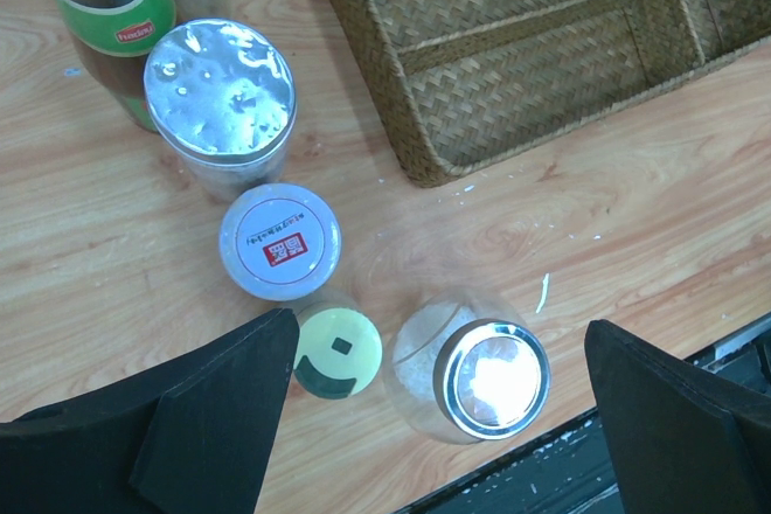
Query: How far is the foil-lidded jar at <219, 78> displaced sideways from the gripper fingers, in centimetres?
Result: 8.9 cm left.
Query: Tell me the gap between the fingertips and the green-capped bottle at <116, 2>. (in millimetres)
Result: 160 mm.
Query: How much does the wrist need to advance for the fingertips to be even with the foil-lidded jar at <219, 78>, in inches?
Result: 3.9 in.
